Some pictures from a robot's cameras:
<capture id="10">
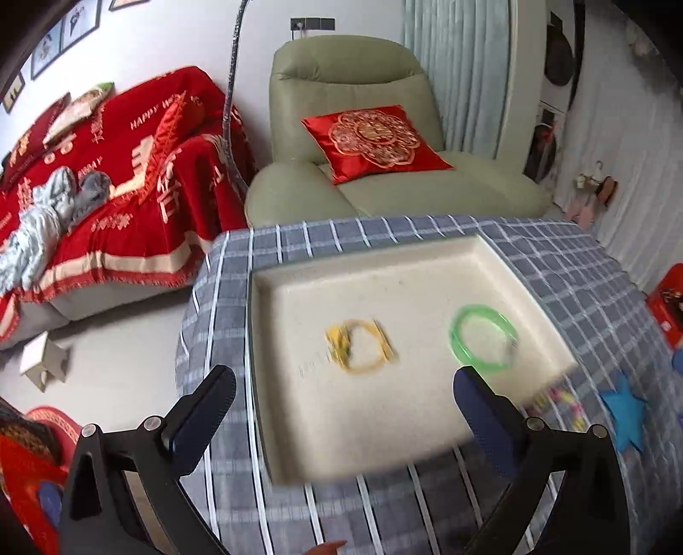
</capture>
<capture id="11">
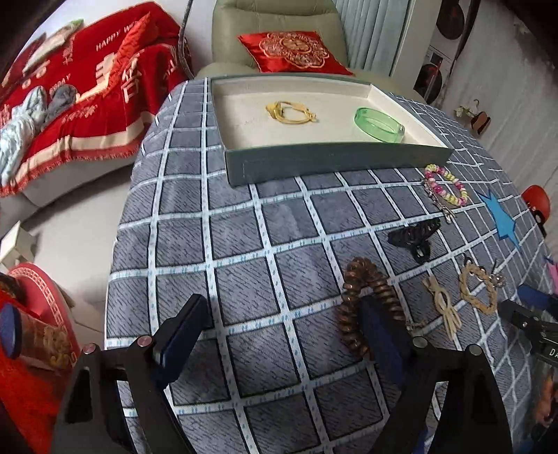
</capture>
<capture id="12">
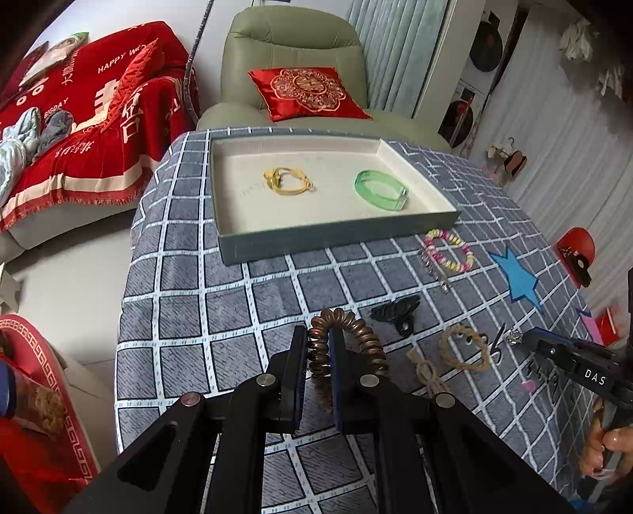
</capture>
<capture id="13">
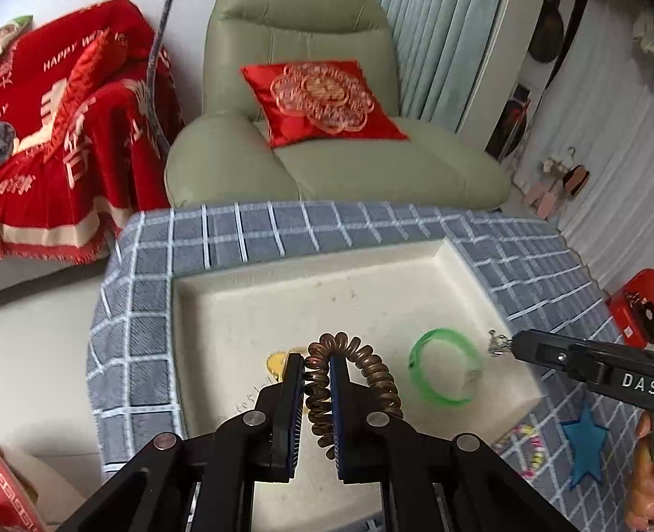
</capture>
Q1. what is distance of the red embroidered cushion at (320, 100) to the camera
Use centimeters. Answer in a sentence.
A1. The red embroidered cushion at (320, 100) appears at a camera distance of 72.6 cm.

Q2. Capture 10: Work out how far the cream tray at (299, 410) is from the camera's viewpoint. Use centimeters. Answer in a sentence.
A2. The depth of the cream tray at (299, 410) is 19.6 cm.

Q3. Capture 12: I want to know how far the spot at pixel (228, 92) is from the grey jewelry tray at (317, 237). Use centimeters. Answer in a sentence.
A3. In the real scene, the spot at pixel (228, 92) and the grey jewelry tray at (317, 237) are separated by 107.6 cm, point to point.

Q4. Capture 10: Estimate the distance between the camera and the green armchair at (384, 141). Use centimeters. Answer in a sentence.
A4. The z-distance from the camera to the green armchair at (384, 141) is 76.5 cm.

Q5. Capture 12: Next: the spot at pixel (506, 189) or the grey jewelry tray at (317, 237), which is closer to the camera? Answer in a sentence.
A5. Between the spot at pixel (506, 189) and the grey jewelry tray at (317, 237), the one that comes first in depth is the grey jewelry tray at (317, 237).

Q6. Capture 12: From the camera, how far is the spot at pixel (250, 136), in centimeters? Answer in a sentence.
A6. The z-distance from the camera to the spot at pixel (250, 136) is 30.6 cm.

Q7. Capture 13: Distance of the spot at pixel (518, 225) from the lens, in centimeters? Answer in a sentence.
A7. The spot at pixel (518, 225) has a depth from the camera of 46.3 cm.

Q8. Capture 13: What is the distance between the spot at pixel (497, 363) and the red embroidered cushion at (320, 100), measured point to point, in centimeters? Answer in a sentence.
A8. Going straight from the spot at pixel (497, 363) to the red embroidered cushion at (320, 100) covers 76.3 cm.

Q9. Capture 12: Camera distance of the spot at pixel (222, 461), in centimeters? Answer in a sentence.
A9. Measured from the camera, the spot at pixel (222, 461) is 4.0 cm away.

